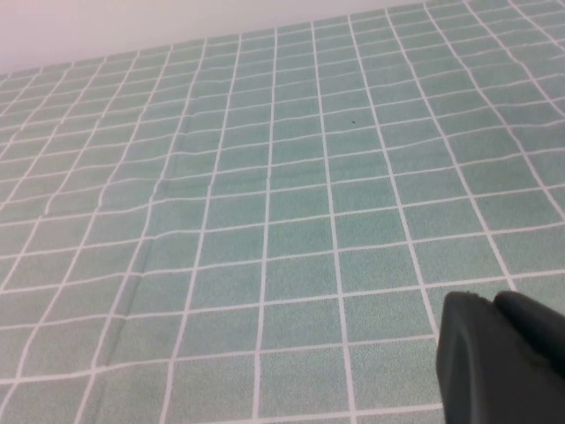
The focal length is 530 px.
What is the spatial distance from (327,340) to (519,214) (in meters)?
0.16

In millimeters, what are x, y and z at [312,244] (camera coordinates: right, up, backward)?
(23, -17, -372)

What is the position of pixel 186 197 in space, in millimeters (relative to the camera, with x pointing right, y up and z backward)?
(-78, 19, -449)

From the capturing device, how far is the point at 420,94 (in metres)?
0.52

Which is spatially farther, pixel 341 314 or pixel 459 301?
pixel 341 314

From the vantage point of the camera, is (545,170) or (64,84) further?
(64,84)

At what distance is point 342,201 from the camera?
40.6cm

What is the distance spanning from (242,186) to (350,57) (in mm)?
270

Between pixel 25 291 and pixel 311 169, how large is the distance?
238 millimetres

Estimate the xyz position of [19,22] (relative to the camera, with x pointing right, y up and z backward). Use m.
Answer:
(-0.375, 0.286, -0.777)

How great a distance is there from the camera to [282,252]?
371 millimetres

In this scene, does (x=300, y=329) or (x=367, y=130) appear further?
(x=367, y=130)

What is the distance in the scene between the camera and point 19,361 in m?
0.32

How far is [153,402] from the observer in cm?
28.9

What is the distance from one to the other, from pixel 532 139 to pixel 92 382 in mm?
365

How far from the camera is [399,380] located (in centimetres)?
27.6

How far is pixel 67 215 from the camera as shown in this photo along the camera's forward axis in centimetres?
45.4

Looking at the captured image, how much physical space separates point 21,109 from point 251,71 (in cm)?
29.8

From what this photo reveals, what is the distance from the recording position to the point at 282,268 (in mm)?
357

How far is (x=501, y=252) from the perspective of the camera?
334mm

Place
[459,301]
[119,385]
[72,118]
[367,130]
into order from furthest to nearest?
[72,118] > [367,130] > [119,385] > [459,301]

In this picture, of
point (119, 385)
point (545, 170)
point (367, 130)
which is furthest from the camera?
point (367, 130)

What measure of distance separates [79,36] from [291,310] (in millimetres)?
638
